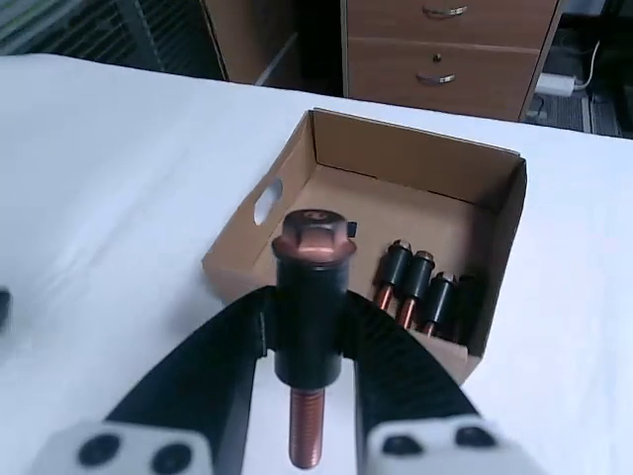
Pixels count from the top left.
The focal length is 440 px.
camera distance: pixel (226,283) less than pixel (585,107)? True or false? true
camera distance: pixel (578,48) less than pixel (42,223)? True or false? false
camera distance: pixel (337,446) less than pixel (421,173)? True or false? true
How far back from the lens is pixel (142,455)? approximately 7.2 centimeters
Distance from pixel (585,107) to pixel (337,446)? approximately 174.0 centimeters
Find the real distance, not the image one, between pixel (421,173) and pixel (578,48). approximately 193.1 centimeters
